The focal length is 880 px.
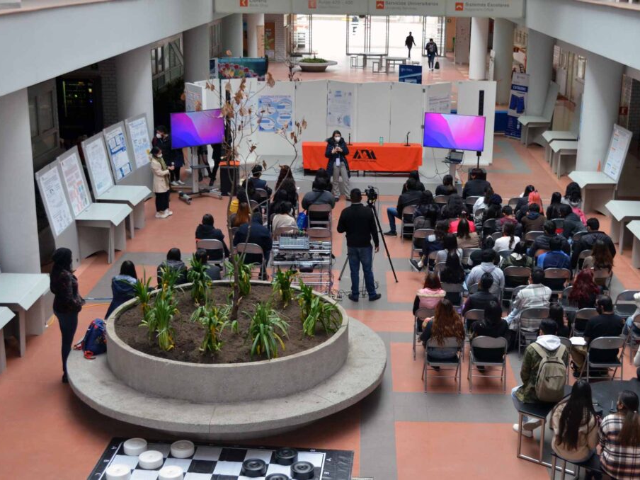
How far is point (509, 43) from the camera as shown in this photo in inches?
1190

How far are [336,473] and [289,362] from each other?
1278 mm

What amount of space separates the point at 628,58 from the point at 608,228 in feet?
11.2

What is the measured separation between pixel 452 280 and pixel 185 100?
36.9 ft

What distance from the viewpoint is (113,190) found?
1576 cm

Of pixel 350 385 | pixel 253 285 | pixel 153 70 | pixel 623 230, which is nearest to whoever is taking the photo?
pixel 350 385

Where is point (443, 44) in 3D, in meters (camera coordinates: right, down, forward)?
(6.72, -10.65, 48.02)

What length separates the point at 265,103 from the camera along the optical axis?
2158 cm

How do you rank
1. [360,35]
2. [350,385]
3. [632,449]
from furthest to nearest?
[360,35]
[350,385]
[632,449]

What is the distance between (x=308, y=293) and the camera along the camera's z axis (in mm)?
10299

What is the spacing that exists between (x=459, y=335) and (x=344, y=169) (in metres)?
9.19

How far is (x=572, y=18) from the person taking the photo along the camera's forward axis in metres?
18.9

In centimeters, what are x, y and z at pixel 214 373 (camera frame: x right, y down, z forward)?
(-107, 135, 894)

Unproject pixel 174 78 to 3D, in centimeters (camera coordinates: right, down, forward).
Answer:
(-489, -544, 2980)

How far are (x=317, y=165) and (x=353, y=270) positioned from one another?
813cm

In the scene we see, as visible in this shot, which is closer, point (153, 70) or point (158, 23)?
point (158, 23)

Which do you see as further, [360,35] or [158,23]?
[360,35]

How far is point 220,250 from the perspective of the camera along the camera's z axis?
13.1m

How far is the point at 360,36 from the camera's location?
56.8m

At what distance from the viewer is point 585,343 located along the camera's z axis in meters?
10.1

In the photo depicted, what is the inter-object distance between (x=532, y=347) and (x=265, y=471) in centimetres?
288

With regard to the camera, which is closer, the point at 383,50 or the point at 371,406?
the point at 371,406

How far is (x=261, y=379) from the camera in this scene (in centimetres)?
905
